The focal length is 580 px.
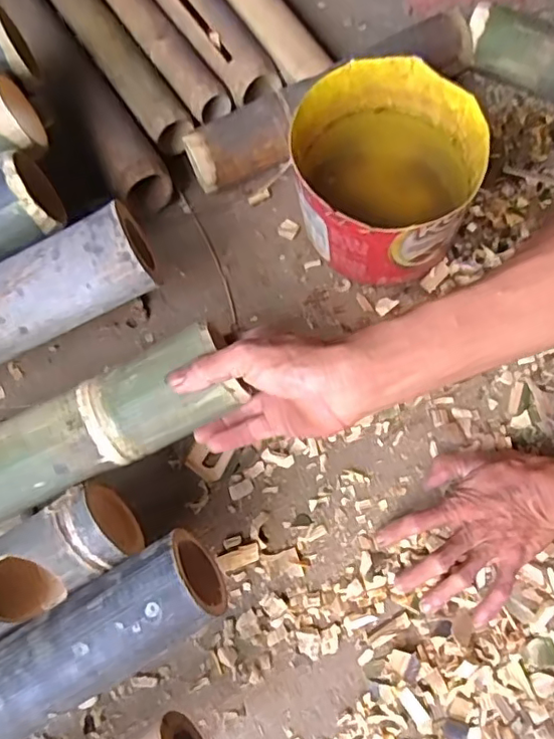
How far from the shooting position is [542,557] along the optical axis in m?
0.44

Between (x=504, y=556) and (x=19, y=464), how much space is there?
366mm

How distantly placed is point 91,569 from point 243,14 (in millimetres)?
510

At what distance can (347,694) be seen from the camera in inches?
16.97

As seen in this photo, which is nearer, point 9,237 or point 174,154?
point 9,237

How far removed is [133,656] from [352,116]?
1.543ft

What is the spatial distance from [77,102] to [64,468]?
336 millimetres

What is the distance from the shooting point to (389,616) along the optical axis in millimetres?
450

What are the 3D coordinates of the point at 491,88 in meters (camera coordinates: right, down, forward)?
(0.211, -0.257, 0.593)

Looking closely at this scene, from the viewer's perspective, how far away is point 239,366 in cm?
37.0

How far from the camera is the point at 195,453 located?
0.51 meters

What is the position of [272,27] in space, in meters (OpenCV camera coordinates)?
(0.003, -0.294, 0.585)

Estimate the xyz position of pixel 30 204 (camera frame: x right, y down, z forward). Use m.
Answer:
(-0.168, -0.105, 0.451)

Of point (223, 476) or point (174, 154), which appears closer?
point (223, 476)

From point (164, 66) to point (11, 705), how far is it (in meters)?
0.54

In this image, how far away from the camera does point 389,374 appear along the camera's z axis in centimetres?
34.7

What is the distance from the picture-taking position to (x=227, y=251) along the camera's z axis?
1.886ft

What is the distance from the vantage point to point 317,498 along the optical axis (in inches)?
19.33

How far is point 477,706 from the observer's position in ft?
1.36

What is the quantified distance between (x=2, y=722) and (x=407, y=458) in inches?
13.89
